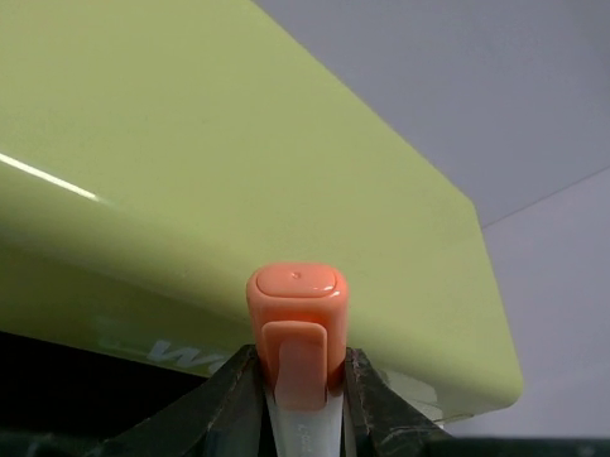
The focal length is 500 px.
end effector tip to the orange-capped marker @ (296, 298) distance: 3.9cm
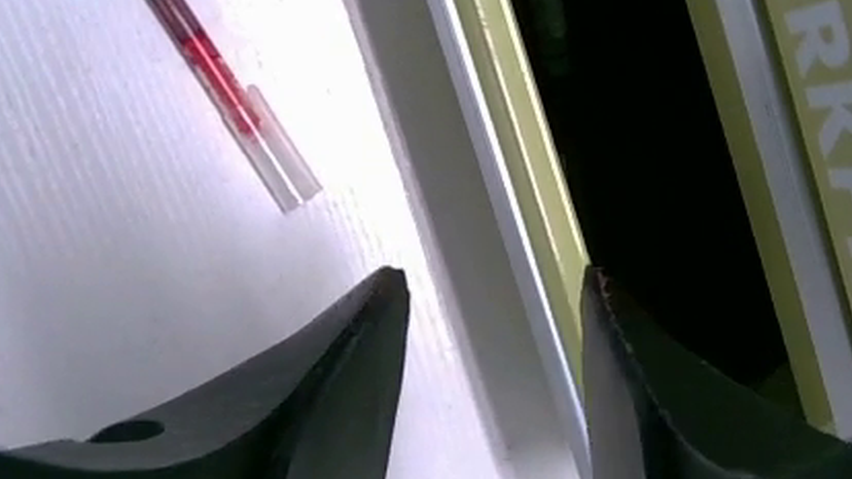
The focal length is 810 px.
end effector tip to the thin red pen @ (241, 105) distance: 15.9cm
